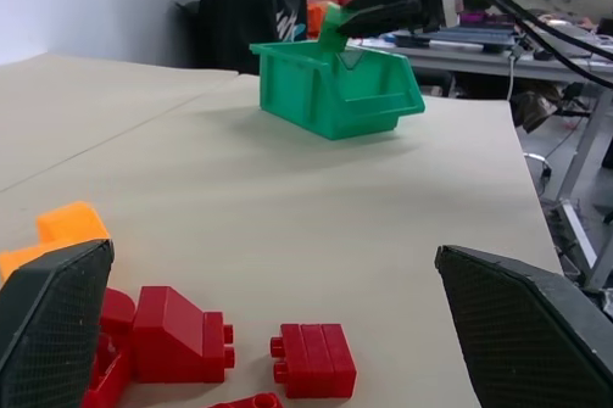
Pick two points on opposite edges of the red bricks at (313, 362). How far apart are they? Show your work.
Physical size ≈ 3.2 cm
Edge pixels: (313, 324), (313, 397)
Apparent size = 397 − 324 = 73 px
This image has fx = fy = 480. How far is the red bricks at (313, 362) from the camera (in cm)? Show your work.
Distance = focal length × physical size / apparent size = 480 × 3.2 / 73 = 21.0 cm
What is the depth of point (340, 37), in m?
0.521
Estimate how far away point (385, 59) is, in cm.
56.2
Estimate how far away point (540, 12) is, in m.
0.412
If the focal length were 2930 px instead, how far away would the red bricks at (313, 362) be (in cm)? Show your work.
Distance = focal length × physical size / apparent size = 2930 × 3.2 / 73 = 128.4 cm
